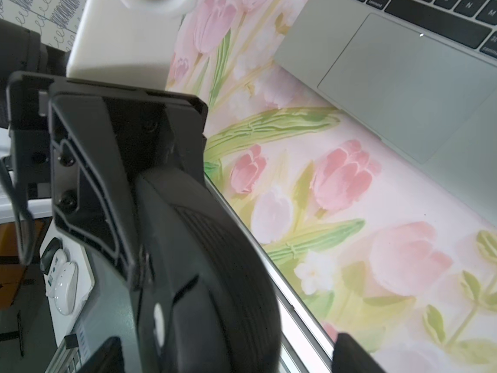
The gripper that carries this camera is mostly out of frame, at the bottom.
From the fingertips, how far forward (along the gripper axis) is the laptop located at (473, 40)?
8.0 inches.
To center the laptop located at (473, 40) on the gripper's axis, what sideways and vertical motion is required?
Right by 8.0 inches, then up by 3.2 inches.
